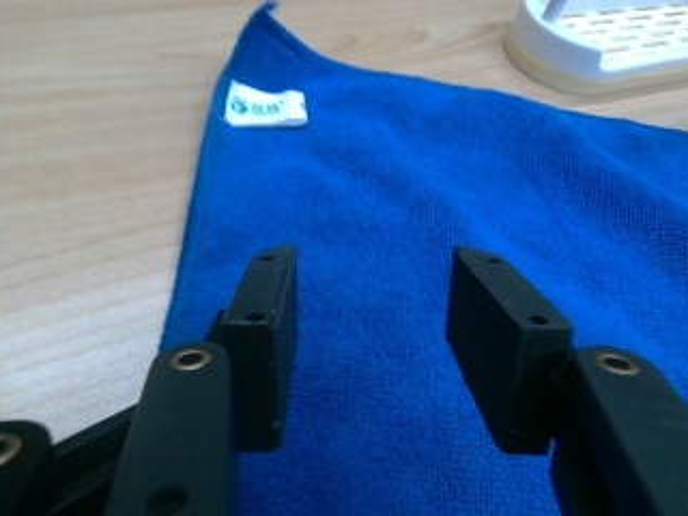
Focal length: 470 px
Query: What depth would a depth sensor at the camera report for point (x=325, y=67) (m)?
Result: Approximately 0.225 m
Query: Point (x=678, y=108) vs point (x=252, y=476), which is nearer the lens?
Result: Point (x=252, y=476)
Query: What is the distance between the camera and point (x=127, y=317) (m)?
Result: Approximately 0.138 m
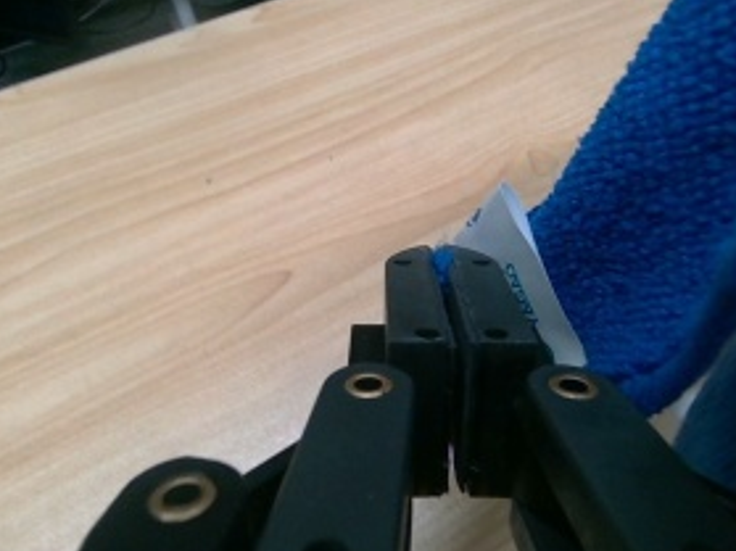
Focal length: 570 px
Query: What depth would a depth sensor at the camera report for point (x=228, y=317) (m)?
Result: Approximately 0.186 m
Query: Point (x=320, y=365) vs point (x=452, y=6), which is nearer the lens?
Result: Point (x=320, y=365)
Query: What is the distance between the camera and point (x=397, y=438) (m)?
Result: Approximately 0.062 m
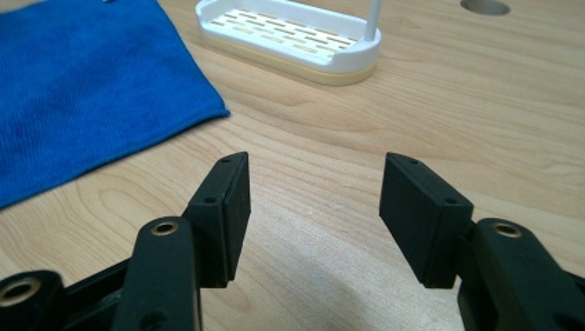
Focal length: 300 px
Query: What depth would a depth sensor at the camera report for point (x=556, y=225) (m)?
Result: Approximately 0.146 m
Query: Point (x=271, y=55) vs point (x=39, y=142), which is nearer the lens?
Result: Point (x=39, y=142)
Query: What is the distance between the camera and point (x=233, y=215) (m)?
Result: Approximately 0.079 m
